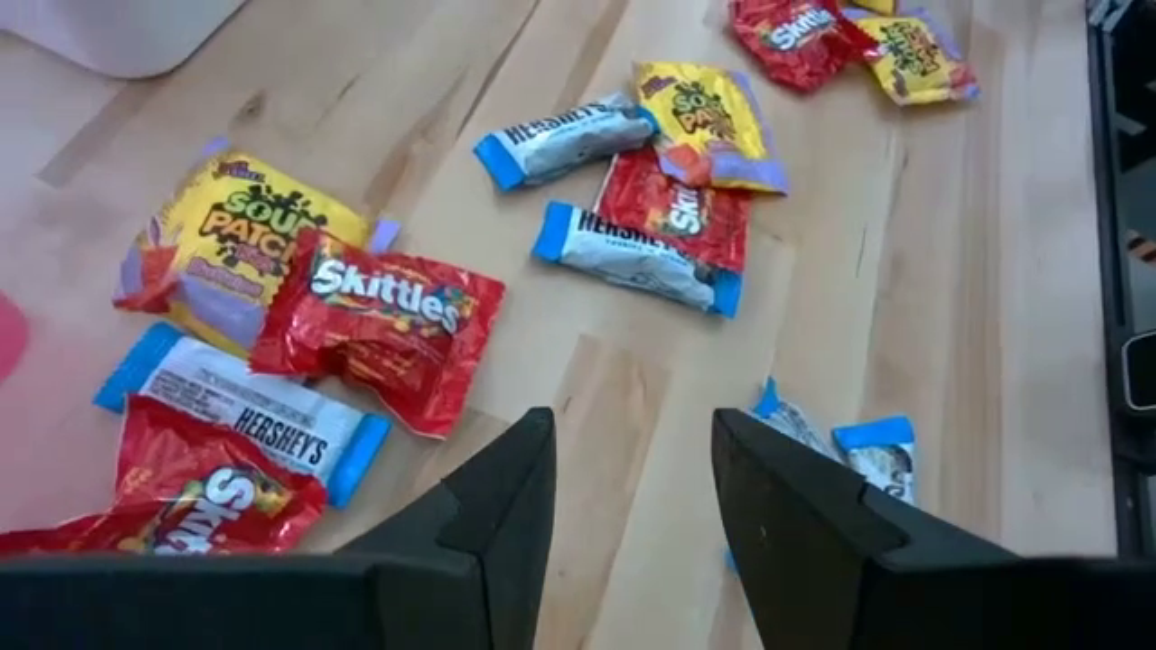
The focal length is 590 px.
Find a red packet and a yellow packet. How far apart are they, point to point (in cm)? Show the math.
Red packet: pixel (801, 37), depth ≈ 33.7 cm
Yellow packet: pixel (210, 253), depth ≈ 20.8 cm
Gap in the image plane ≈ 29.7 cm
Depth gap = 33.7 - 20.8 = 12.9 cm
Total distance = √(gap in the image plane² + depth gap²) = √(29.7² + 12.9²) = 32.4 cm
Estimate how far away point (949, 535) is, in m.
0.062
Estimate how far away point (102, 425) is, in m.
0.198
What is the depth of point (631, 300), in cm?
26.3
